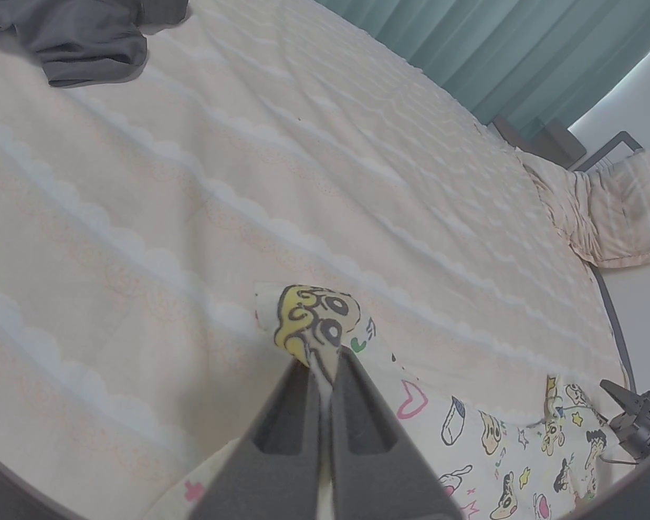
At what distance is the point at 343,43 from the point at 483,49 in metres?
0.856

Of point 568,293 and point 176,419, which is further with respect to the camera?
point 568,293

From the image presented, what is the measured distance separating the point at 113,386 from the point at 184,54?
0.326 m

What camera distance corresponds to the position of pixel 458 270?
294 mm

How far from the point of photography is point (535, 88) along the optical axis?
97.8 centimetres

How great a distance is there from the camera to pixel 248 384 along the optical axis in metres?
0.142

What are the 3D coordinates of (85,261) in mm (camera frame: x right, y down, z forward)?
(-135, 7, 124)

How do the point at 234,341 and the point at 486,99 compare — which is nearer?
the point at 234,341

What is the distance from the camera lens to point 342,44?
0.520m

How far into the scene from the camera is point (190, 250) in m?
0.159

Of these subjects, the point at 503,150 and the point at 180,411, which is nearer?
the point at 180,411

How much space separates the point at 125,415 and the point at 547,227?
2.883ft

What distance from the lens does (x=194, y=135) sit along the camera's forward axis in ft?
0.646

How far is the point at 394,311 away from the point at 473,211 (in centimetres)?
27.2

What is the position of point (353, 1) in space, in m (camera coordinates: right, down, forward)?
(0.129, -1.094, 0.835)

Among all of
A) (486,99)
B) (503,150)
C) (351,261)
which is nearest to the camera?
(351,261)

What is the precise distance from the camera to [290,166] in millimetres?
230

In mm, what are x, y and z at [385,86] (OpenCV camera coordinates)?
(129, -358, 489)

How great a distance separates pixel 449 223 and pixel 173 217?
314 mm

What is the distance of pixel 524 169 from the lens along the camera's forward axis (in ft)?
2.691

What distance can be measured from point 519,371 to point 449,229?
0.193 metres

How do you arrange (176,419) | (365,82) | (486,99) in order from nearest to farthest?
(176,419) < (365,82) < (486,99)

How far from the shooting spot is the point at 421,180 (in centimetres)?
35.1
